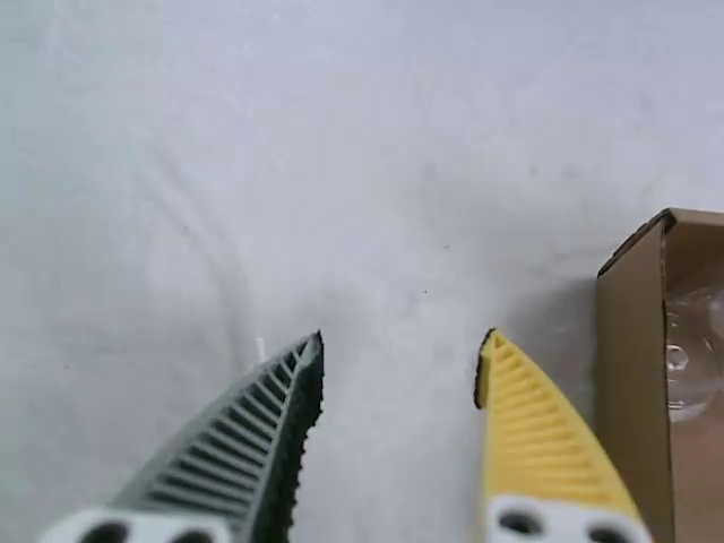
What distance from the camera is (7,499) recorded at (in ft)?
0.544

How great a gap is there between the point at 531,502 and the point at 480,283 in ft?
0.386

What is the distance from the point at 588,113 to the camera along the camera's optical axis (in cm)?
22.8

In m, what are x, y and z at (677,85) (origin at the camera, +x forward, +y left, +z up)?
(0.236, -0.145, 0.086)

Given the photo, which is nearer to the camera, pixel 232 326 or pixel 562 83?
pixel 232 326

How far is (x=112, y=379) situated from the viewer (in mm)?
181

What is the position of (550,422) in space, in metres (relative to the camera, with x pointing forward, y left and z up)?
(0.104, -0.038, -0.031)

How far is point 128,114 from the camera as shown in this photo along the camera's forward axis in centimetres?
22.9

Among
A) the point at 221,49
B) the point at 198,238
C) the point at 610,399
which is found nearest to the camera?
the point at 610,399

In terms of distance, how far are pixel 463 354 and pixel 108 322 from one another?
0.430 feet

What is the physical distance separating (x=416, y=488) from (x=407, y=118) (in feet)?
0.497

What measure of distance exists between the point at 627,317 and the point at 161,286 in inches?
6.42

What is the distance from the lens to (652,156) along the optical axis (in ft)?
0.719

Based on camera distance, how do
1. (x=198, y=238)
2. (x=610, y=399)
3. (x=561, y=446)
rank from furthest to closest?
(x=198, y=238) → (x=610, y=399) → (x=561, y=446)

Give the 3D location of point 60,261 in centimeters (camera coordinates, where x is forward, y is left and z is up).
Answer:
(20.0, 11.8, 0.4)

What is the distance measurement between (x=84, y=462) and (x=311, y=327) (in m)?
0.087

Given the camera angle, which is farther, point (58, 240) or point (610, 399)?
point (58, 240)

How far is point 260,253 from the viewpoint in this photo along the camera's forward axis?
20.1cm

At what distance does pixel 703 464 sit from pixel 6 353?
0.802ft

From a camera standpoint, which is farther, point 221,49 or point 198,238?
point 221,49

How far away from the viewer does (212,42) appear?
24.8 centimetres

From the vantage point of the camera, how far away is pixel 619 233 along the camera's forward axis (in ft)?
0.667

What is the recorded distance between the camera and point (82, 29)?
0.252 m
